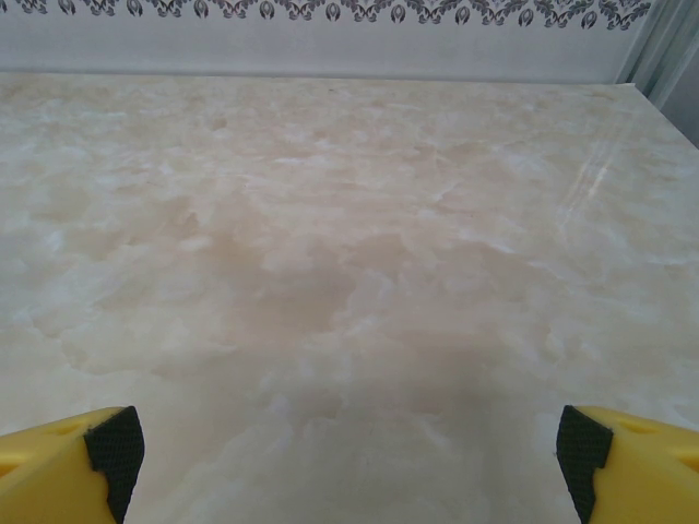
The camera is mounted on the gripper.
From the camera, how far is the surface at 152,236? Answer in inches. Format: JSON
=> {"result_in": 9.7}
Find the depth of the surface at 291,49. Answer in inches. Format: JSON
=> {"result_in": 16.0}
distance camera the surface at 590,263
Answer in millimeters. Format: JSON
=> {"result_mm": 244}
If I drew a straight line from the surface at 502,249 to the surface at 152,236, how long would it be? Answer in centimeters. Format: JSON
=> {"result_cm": 20.3}
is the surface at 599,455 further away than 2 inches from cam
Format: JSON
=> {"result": true}
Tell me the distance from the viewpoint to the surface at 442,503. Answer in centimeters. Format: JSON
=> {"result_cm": 15.8}
